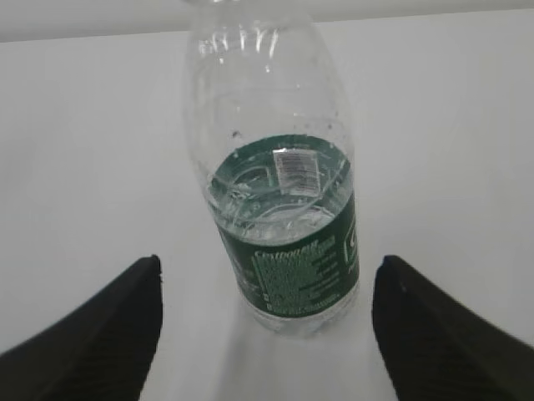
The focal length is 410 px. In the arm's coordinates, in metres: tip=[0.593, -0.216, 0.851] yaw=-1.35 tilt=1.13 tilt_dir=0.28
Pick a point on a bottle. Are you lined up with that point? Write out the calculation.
Bottle: pixel (284, 225)
Going straight down, the gripper lands at: (288, 368)
Error right in the picture ~ 0.005 m
Error up in the picture ~ 0.024 m
Picture right, in the arm's axes = (cos(yaw), sin(yaw)) = (cos(-1.35), sin(-1.35)) = (0.219, -0.976)
Picture up, in the arm's axes = (-sin(yaw), cos(yaw)) = (0.976, 0.219)
Move = error right * picture right + error up * picture up = 0.005 * (0.219, -0.976) + 0.024 * (0.976, 0.219) = (0.025, 0.000) m
Target = tip + move = (0.593, -0.216) + (0.025, 0.000) = (0.618, -0.216) m
Distance to move = sqrt(0.025**2 + 0.000**2) = 0.025 m
Lined up (within 0.02 m)? 0.025 >= 0.02, so no
